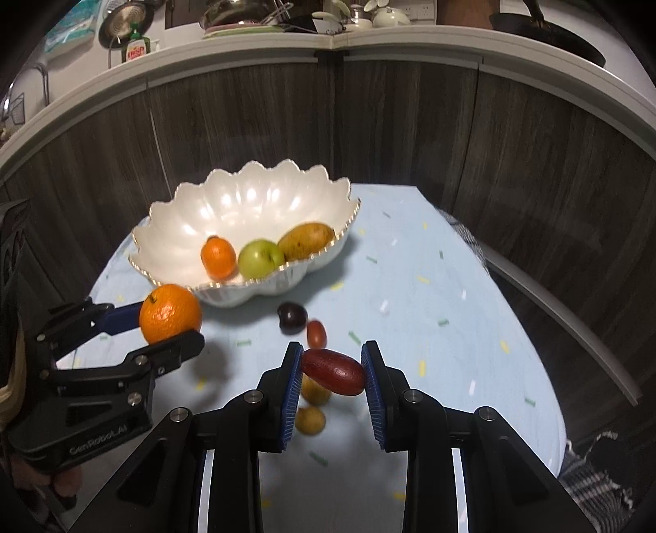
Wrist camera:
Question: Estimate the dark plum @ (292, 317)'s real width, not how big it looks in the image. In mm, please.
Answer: 26 millimeters

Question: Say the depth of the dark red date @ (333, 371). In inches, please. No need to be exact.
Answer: 4 inches

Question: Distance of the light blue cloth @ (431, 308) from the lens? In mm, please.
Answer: 242 millimeters

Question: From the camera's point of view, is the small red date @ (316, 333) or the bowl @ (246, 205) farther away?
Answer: the bowl

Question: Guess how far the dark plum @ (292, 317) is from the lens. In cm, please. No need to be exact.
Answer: 22 centimeters

